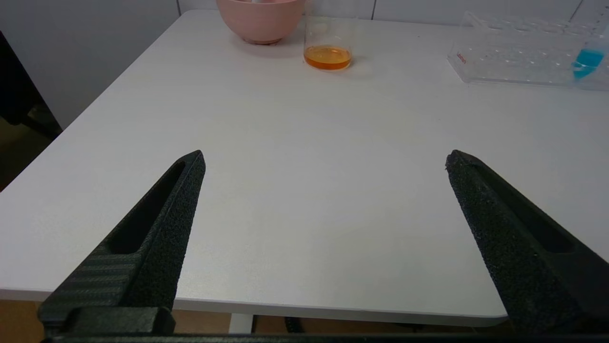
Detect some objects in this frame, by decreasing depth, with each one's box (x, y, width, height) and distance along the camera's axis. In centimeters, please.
pink bowl: [216, 0, 89, 44], 46.2 cm
blue plastic object: [573, 49, 32, 32], 43.5 cm
glass beaker: [304, 0, 56, 70], 43.2 cm

